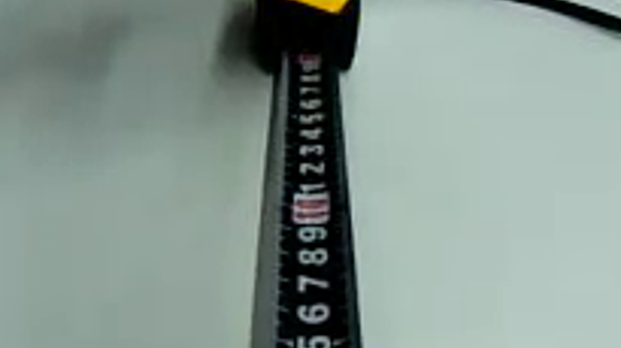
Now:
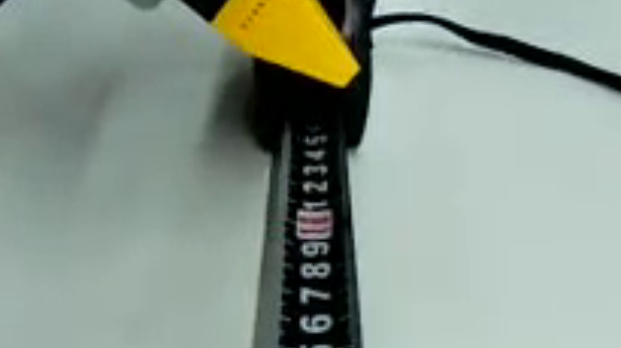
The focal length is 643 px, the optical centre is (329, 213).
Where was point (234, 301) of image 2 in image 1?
[245, 193]
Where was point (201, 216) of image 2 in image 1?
[213, 128]
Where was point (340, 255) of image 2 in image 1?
[337, 147]
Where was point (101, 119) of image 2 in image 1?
[118, 54]
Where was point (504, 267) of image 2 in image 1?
[483, 165]
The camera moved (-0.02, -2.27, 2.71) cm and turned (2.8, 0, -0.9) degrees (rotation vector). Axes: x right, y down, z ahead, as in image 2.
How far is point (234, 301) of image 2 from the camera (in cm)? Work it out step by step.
Match in image 1: (245, 193)
Lens distortion: small
With the camera's turn undone = (245, 193) rotated by (-2.8, 0, 0.9) degrees = (245, 223)
Shift in y = 223 - 301 = -78 px
Pixels from centre = 223 - 213 = 10 px
Depth = (focal length * move down - pixels from centre * move ahead) / shift = (643 * (-2.27) - 10 * 2.71) / (-78) = (-1459.61 - 27.1) / (-78) = -1486.71 / (-78) = 19.1 cm
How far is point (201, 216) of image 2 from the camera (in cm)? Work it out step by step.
Match in image 1: (213, 128)
Lens distortion: small
With the camera's turn undone = (213, 128) rotated by (-2.8, 0, 0.9) degrees = (215, 158)
Shift in y = 158 - 216 = -58 px
Pixels from centre = 158 - 213 = -55 px
Depth = (focal length * move down - pixels from centre * move ahead) / shift = (643 * (-2.27) - (-55) * 2.71) / (-58) = (-1459.61 - (-149.05)) / (-58) = -1310.56 / (-58) = 22.6 cm
